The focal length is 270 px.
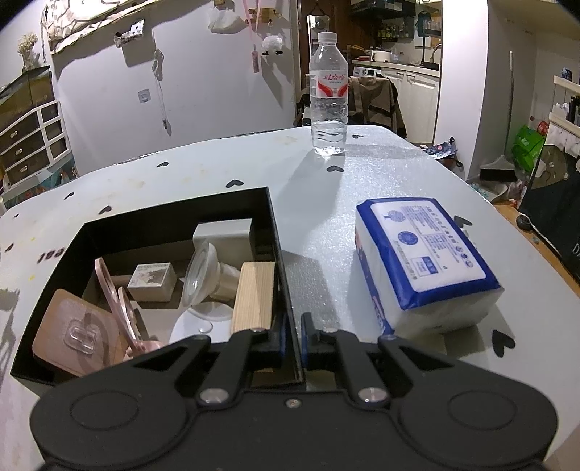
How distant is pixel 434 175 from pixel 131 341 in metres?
0.452

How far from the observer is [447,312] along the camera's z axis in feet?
0.512

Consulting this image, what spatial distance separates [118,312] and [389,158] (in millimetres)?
454

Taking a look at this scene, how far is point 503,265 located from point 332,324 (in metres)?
0.206

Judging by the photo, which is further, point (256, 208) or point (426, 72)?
point (426, 72)

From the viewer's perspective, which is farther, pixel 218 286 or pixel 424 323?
pixel 218 286

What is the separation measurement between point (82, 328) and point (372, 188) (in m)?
0.366

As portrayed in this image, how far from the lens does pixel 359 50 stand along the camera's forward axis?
2.395 metres

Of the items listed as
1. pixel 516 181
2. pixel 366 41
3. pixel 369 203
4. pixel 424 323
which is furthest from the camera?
pixel 366 41

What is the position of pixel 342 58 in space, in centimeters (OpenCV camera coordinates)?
(7.5, -31.3, 35.4)

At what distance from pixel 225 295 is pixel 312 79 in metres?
0.382

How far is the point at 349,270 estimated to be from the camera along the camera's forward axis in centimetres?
24.3

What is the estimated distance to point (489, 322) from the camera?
0.183m

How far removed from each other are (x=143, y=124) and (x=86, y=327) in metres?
1.156

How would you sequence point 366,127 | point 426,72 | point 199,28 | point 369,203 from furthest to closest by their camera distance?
1. point 426,72
2. point 199,28
3. point 366,127
4. point 369,203

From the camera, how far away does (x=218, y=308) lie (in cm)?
19.3

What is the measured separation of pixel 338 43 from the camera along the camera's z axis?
2.444 meters

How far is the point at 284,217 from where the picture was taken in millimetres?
311

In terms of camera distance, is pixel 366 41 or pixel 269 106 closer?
pixel 269 106

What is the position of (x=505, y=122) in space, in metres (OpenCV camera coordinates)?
(1.281, -0.787, 1.130)

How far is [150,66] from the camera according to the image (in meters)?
0.812

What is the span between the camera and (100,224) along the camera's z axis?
21.5cm

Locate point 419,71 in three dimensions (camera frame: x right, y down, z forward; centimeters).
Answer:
(92.4, -133.6, 152.8)
